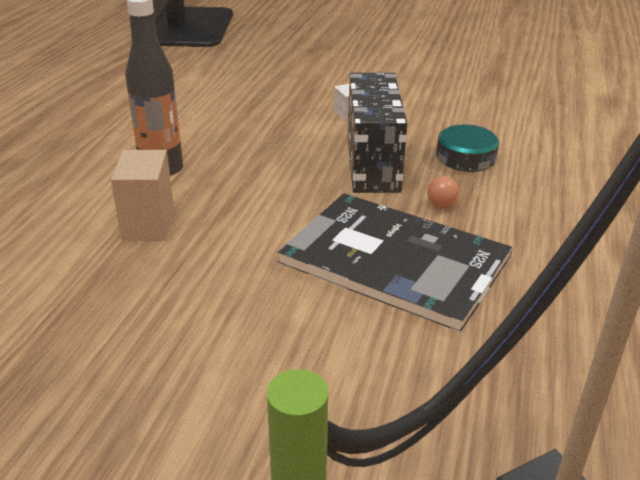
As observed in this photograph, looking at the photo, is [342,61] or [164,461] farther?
[342,61]

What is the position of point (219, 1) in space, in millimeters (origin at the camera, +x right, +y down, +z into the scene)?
(-225, -534, 1625)

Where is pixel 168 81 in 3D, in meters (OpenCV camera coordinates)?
(-0.192, -0.201, 0.919)

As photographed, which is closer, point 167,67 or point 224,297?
point 224,297

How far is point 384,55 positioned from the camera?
1.361 meters

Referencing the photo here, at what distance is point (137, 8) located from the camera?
86.5cm

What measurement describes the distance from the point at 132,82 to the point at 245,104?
0.293 metres

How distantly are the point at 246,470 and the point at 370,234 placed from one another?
13.48 inches

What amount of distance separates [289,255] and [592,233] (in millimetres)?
464

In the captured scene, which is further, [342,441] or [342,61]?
[342,61]

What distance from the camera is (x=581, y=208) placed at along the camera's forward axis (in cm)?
92.6

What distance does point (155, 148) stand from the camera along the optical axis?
955mm

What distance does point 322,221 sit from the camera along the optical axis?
0.869 meters

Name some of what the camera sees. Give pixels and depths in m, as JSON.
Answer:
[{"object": "can", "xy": [467, 147], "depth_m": 0.985}, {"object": "box", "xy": [376, 132], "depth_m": 0.902}]

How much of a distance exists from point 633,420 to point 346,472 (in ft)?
0.857

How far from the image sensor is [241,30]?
146.8 centimetres

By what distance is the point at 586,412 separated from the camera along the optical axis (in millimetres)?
493

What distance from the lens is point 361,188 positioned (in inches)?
37.32
